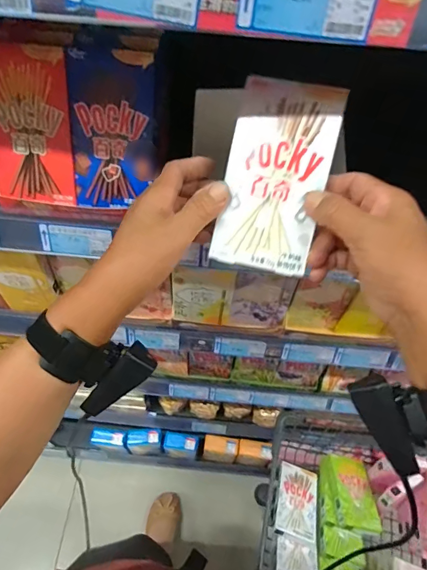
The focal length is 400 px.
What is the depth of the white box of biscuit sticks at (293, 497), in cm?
84.4
